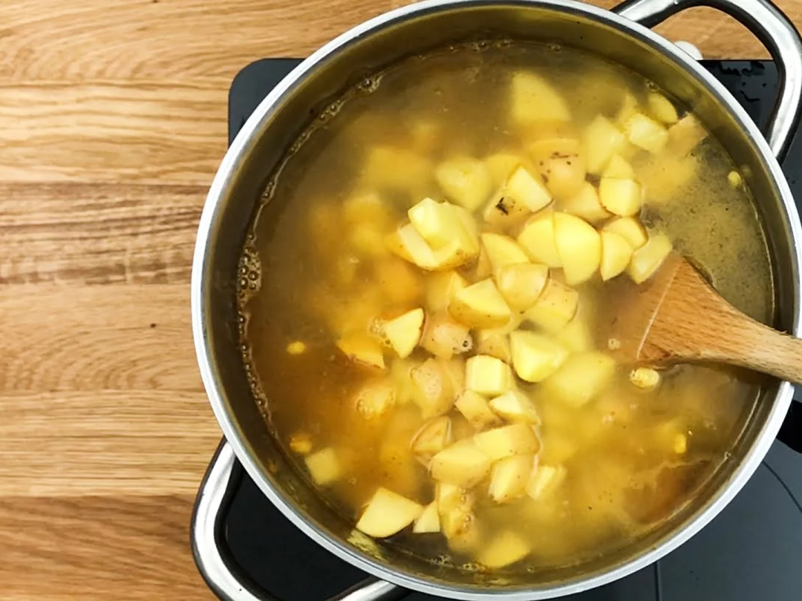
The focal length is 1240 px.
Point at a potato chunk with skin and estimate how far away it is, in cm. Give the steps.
Pixel: (578, 247)
Endpoints: (571, 215), (584, 281)
Apparent span = sqrt((584 - 571)^2 + (281 - 215)^2) = 67 px
True span: about 2.5 cm
Distance from the camera = focal length * true span / apparent span = 1240 * 2.5 / 67 = 46.3 cm
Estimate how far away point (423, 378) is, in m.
0.455
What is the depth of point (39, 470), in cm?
51.0
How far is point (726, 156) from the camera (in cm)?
46.8
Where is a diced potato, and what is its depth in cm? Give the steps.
Pixel: (581, 378)
Endpoints: (547, 395), (614, 361)
Apparent span = sqrt((614 - 547)^2 + (395 - 361)^2) = 75 px
True span: about 2.7 cm
Distance from the camera = focal length * true span / apparent span = 1240 * 2.7 / 75 = 44.6 cm
